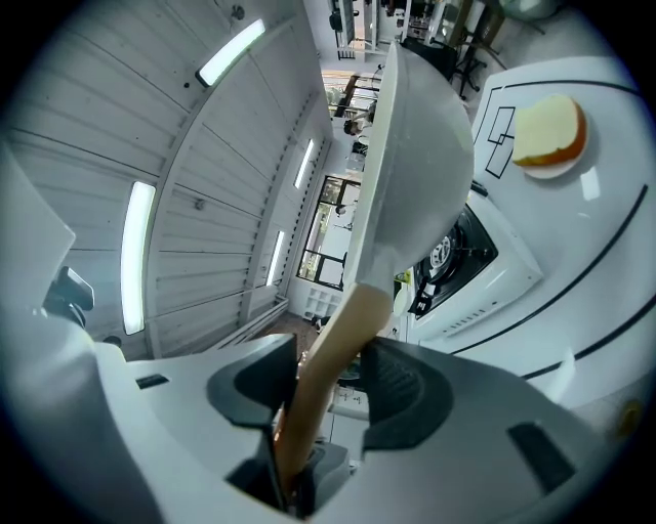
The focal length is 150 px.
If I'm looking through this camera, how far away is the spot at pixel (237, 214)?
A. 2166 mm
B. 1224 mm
A
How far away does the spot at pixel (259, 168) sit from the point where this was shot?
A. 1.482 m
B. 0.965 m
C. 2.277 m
C
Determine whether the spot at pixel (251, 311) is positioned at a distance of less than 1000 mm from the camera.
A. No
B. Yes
A
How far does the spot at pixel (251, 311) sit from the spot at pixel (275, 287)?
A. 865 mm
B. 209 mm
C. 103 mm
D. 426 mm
A
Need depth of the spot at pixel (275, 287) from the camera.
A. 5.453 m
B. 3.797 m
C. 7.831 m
B
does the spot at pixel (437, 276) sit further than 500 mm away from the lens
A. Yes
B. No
B
